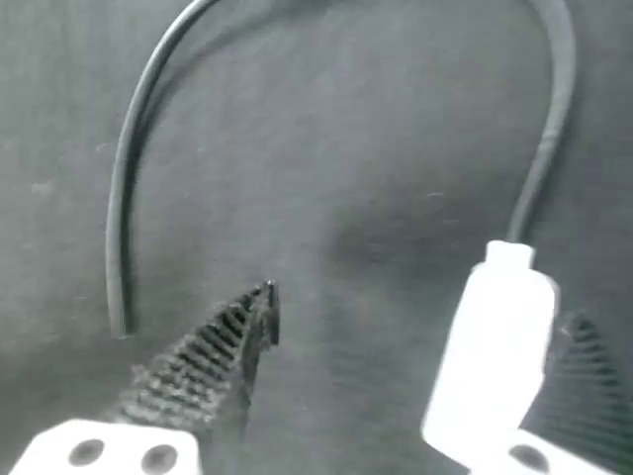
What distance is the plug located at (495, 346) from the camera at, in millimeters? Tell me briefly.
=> The distance between the lens and the plug located at (495, 346) is 123 millimeters.
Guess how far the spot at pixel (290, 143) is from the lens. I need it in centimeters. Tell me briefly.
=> The camera sees the spot at pixel (290, 143) at a depth of 13.2 centimeters.
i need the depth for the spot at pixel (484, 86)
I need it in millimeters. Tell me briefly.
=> The estimated depth of the spot at pixel (484, 86) from the camera is 120 millimeters.
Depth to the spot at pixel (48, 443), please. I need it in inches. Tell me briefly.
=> From the viewpoint of this photo, the spot at pixel (48, 443) is 2.9 inches away.
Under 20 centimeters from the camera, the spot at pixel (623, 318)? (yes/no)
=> yes
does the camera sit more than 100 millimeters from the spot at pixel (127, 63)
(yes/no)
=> yes
